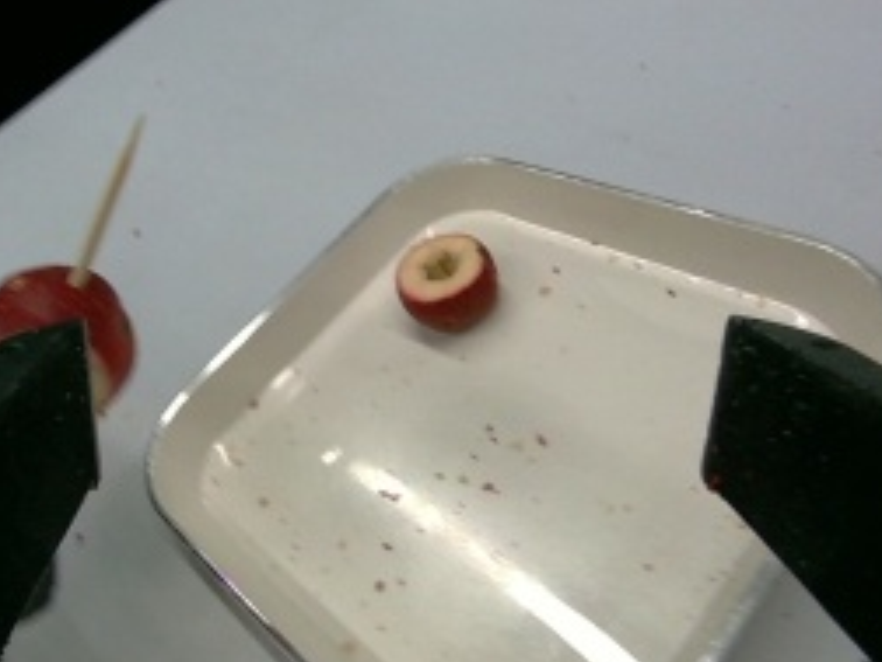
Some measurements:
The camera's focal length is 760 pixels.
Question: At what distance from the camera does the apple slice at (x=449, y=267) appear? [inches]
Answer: About 8.9 inches.

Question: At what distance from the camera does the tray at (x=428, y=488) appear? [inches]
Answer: About 7.6 inches.

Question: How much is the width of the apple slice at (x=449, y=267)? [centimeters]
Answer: About 2.8 centimeters.

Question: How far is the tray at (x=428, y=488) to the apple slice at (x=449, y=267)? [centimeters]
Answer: About 6.7 centimeters.

